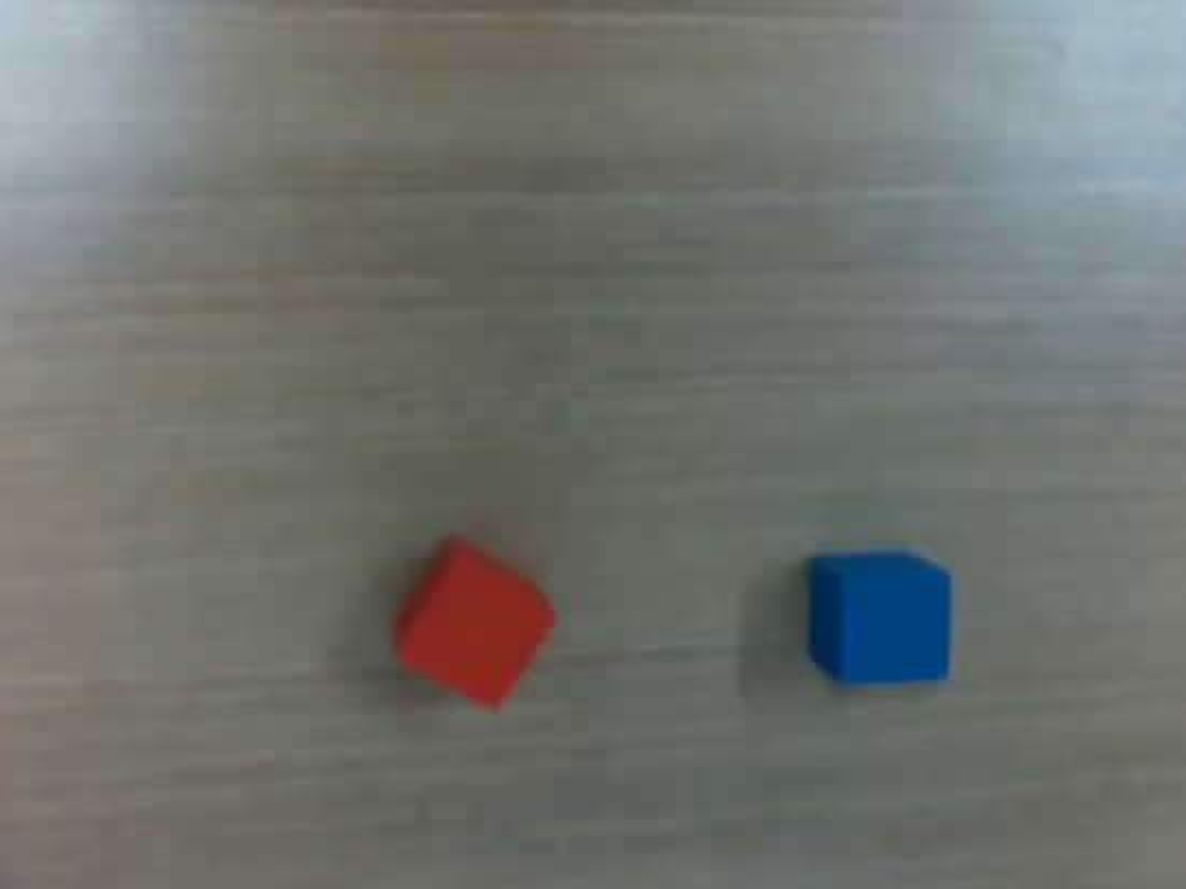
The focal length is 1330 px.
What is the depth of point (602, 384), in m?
0.30
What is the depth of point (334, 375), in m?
0.29
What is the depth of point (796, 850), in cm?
33.1
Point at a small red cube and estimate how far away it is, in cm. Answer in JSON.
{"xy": [476, 622], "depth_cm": 28.0}
